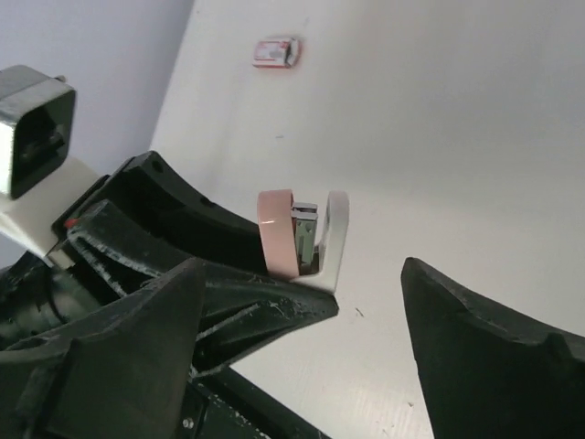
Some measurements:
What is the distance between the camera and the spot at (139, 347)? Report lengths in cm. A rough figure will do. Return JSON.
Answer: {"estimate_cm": 9}
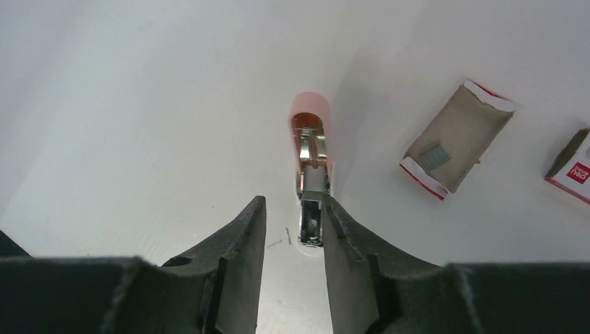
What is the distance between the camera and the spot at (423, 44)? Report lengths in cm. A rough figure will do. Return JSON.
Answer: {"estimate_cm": 22}
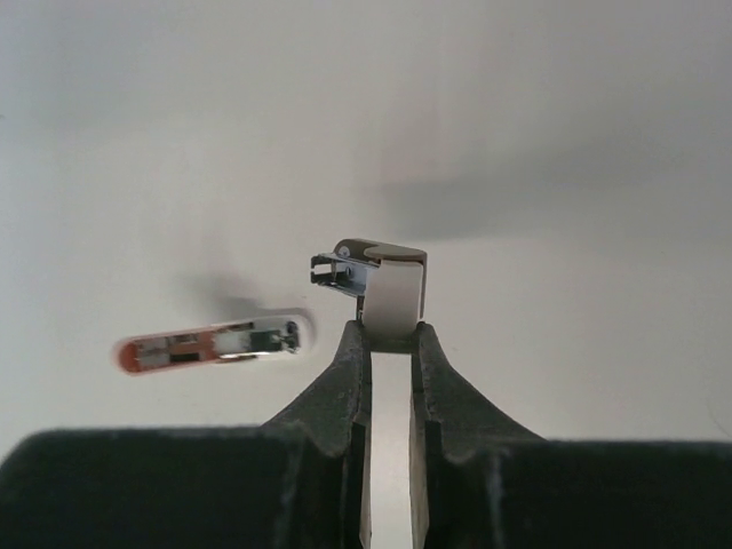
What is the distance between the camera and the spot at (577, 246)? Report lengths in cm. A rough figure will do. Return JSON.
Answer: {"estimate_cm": 24}
